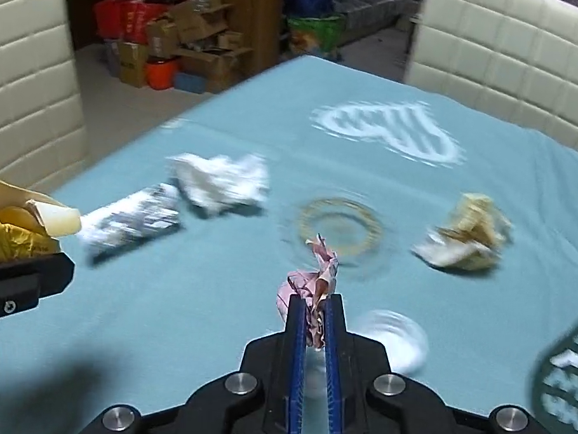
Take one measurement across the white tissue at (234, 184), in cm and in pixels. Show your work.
True span ≈ 6.9 cm
Edge pixels: (179, 184), (267, 185)
Span in pixels = √((267 − 179)² + (185 − 184)²) = 88 px
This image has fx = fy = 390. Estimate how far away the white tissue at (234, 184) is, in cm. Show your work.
Distance = focal length × true span / span in pixels = 390 × 6.9 / 88 = 30.6 cm
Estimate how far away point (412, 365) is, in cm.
20.6
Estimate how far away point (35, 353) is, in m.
0.18
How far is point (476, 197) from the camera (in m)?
0.29
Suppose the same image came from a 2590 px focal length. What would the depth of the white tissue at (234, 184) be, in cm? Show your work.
Distance = focal length × true span / span in pixels = 2590 × 6.9 / 88 = 203.1 cm
